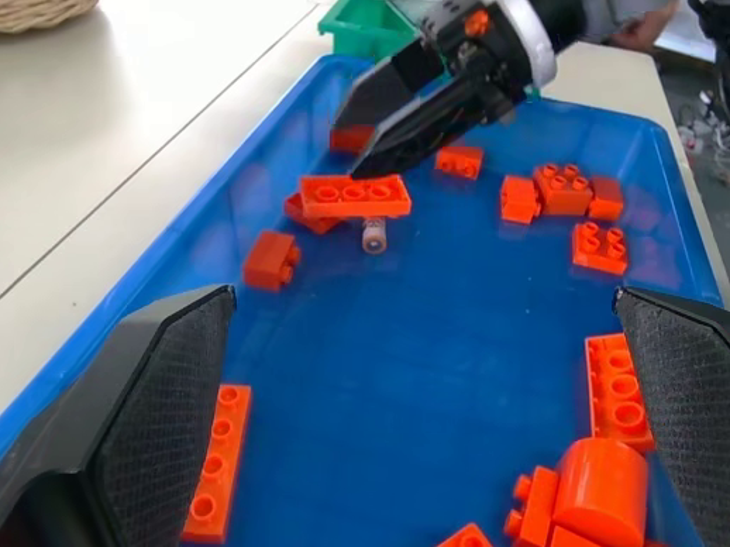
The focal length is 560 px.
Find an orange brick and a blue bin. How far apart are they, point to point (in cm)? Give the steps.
Orange brick: pixel (210, 506), depth ≈ 19.0 cm
Blue bin: pixel (413, 372), depth ≈ 25.0 cm
Difference in the image plane ≈ 8.1 cm
Depth difference = 25.0 − 19.0 = 6.0 cm
Distance = √(difference in the image plane² + depth difference²) = √(8.1² + 6.0²) = 10.1 cm
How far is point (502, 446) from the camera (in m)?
0.23
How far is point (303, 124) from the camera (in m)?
0.34
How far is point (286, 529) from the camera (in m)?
0.20
